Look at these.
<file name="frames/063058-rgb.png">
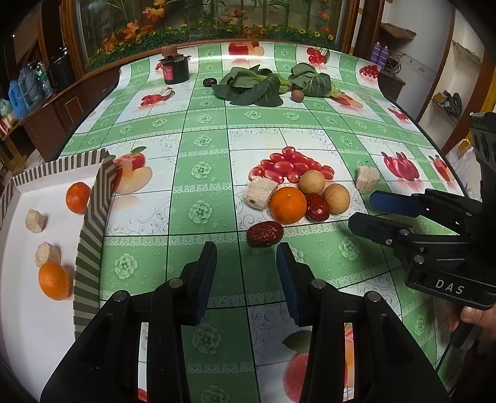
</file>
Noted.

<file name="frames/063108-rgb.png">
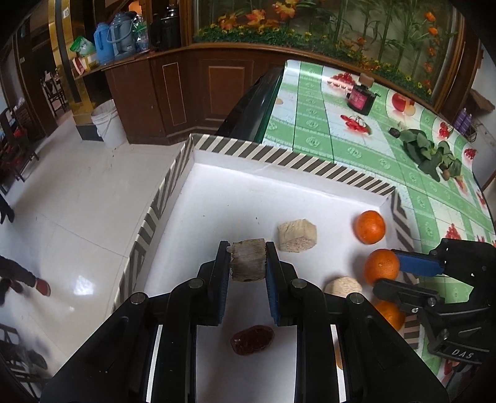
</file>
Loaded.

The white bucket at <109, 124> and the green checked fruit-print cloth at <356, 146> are 166.2 cm apart.
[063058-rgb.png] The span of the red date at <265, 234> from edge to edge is 1.9 cm.
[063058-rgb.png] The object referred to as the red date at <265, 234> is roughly 2.9 cm long.
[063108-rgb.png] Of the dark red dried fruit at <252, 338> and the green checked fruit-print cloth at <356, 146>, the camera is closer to the dark red dried fruit.
